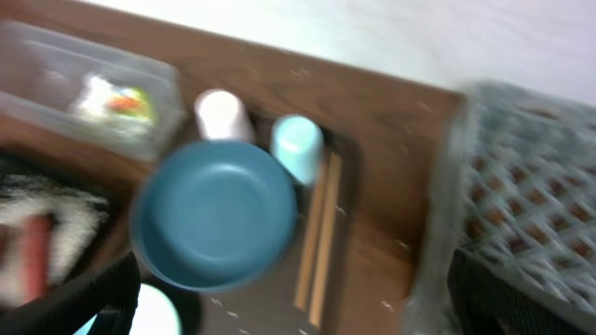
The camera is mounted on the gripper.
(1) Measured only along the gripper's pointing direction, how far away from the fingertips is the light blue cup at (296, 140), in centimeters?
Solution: 29.7 cm
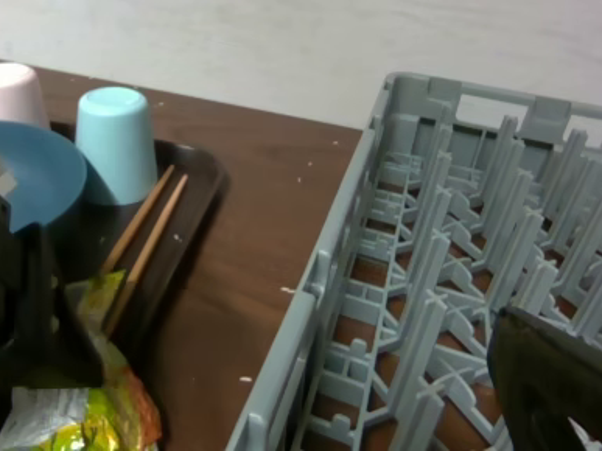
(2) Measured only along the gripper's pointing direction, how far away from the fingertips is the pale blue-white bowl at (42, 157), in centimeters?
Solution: 32.0 cm
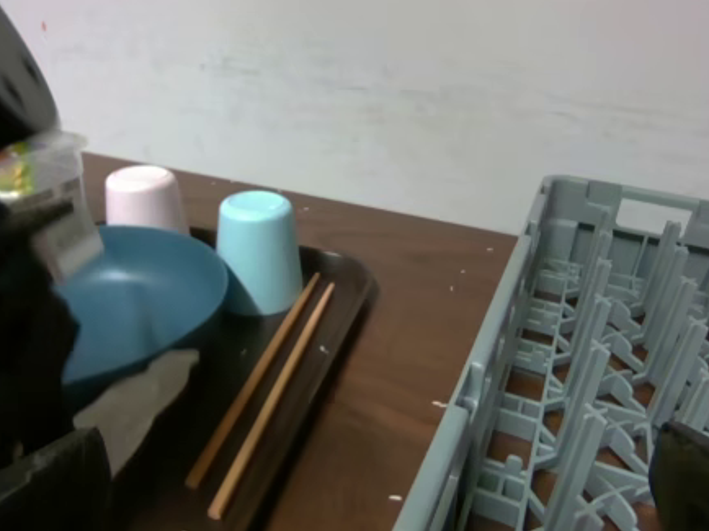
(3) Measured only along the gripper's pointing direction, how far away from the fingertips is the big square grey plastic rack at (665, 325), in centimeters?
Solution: 24.7 cm
